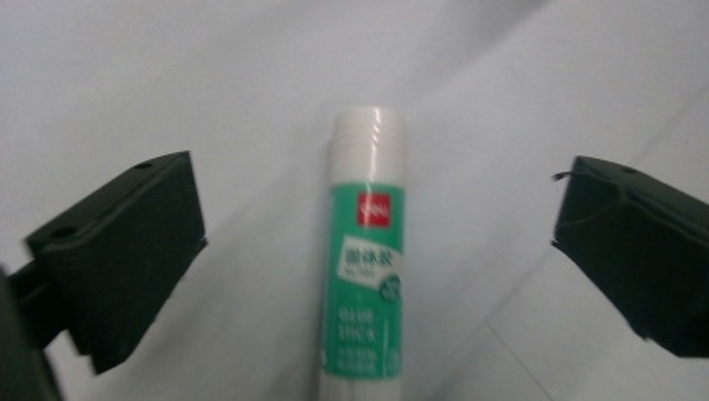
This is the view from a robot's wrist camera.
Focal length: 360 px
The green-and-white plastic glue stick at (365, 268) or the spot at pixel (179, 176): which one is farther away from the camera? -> The green-and-white plastic glue stick at (365, 268) is the more distant one.
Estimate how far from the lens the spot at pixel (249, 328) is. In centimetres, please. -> It's 12.1 cm away.
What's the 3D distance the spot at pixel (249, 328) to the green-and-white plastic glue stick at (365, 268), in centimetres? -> 4.9 cm or so.
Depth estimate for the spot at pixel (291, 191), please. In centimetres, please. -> I'd estimate 13.1 cm.
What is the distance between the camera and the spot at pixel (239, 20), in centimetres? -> About 13.9 cm from the camera.
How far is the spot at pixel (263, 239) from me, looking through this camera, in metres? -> The camera is 0.127 m from the spot at pixel (263, 239).
